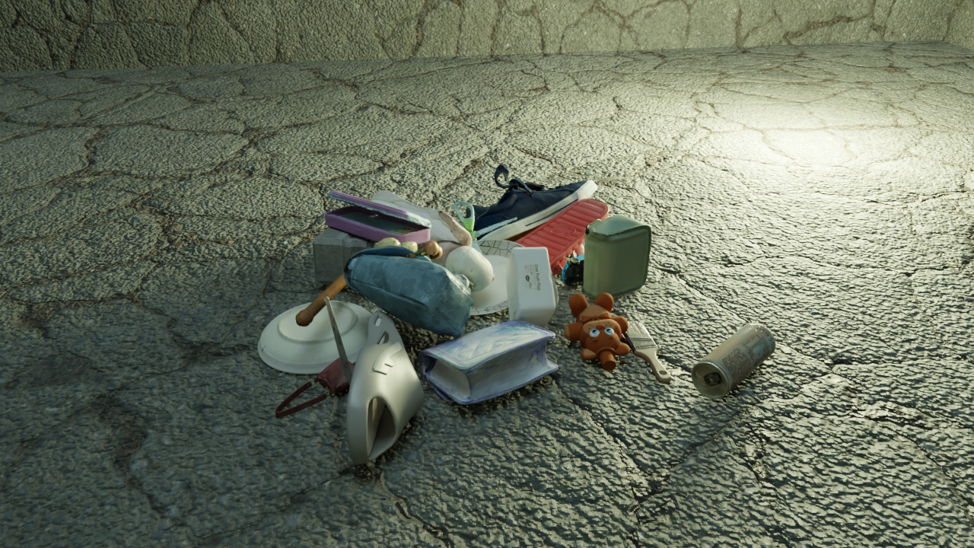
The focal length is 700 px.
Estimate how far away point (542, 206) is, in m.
1.256
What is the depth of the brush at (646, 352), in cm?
99.7
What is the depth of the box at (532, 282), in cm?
104.8
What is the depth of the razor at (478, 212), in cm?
136.4
